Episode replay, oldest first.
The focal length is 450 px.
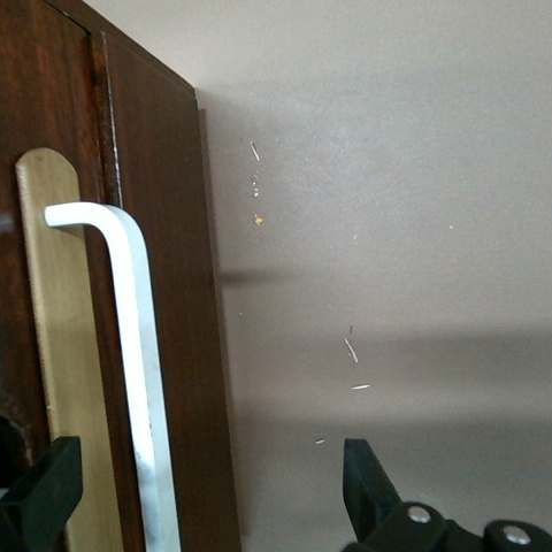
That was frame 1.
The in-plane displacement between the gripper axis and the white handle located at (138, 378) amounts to 2.4 cm to the left and 3.1 cm up.
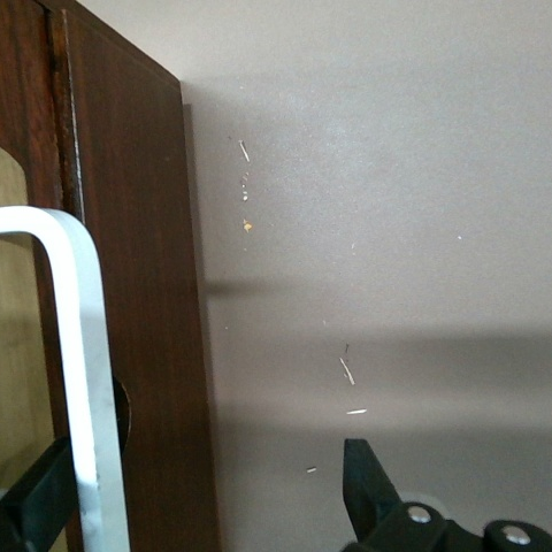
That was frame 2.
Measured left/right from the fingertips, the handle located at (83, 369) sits 3.3 cm to the left.
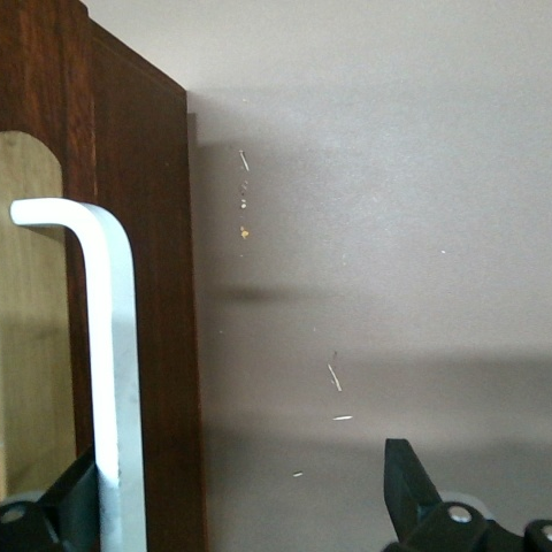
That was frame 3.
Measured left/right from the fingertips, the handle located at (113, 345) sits 3.6 cm to the left.
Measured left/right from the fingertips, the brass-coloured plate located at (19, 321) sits 7.1 cm to the left.
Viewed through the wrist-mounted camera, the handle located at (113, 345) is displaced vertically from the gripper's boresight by 4.8 cm up.
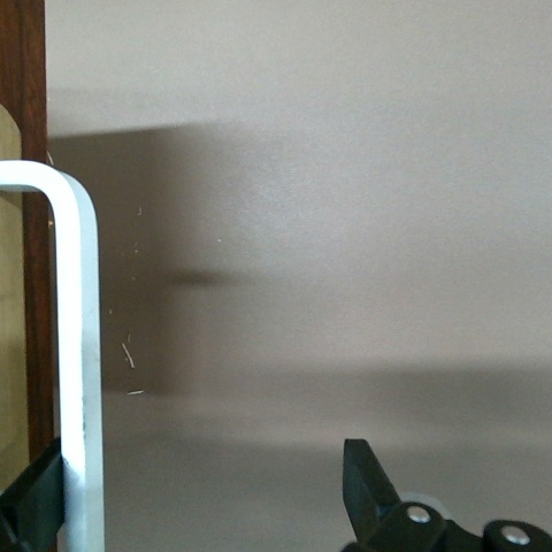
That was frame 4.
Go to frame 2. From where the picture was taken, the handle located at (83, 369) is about 12.1 cm away.
